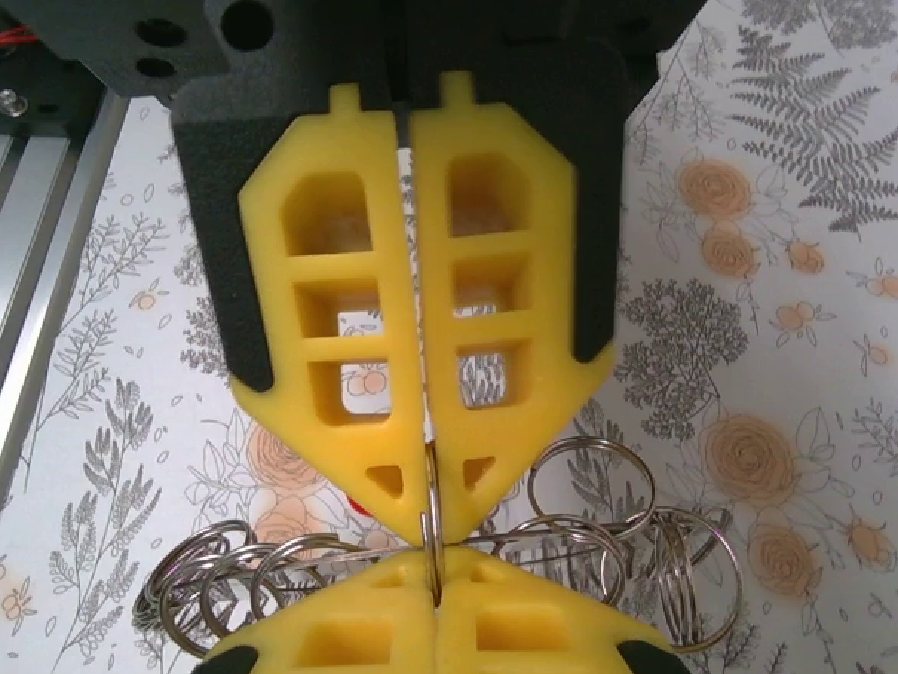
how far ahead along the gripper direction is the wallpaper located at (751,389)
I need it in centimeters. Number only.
16.0
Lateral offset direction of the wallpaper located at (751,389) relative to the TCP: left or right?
right
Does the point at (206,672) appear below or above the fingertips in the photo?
below
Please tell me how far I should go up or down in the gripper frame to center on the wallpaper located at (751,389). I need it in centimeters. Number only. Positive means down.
5.3
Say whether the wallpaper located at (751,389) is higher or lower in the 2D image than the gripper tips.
higher
